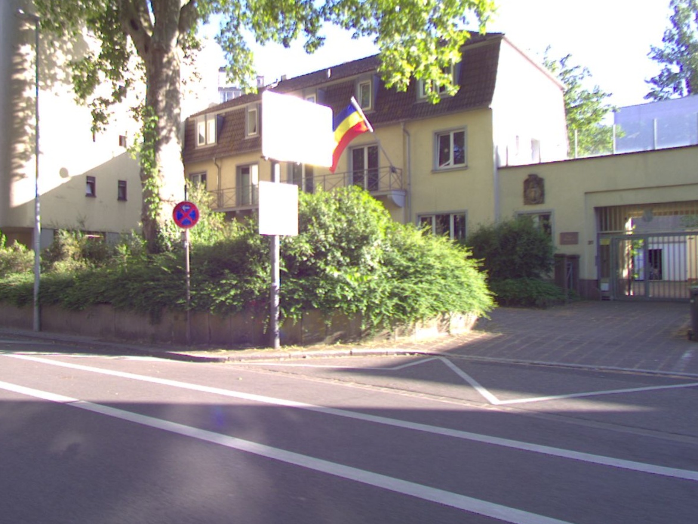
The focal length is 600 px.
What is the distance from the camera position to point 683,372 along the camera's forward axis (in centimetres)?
1006

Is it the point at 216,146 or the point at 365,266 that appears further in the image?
the point at 216,146

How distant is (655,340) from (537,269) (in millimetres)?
7310

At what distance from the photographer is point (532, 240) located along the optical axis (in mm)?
20850

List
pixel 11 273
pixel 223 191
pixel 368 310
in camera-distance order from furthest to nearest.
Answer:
pixel 223 191 → pixel 11 273 → pixel 368 310

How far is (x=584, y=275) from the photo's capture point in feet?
73.6

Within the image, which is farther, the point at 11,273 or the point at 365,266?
the point at 11,273

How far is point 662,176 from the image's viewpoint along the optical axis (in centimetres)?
2116

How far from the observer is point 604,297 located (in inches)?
885

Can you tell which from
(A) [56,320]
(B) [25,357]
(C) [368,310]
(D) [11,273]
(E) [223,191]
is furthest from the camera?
(E) [223,191]

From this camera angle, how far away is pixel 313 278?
49.2 feet

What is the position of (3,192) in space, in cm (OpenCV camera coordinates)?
(-1562, -308, 2513)

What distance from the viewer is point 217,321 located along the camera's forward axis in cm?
1217

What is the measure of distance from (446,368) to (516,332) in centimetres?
473

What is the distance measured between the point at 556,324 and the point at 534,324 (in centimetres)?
53

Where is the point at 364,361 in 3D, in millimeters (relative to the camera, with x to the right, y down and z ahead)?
(272, 1877, 11723)

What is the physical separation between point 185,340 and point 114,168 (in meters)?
20.1

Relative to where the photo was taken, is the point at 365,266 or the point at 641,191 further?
the point at 641,191

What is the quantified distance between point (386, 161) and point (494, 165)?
4572 millimetres

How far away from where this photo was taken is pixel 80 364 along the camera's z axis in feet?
38.7

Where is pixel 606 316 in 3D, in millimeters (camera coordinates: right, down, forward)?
(7130, 1502, 17987)

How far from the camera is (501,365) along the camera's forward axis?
444 inches

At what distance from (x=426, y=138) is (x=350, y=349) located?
14.9 metres
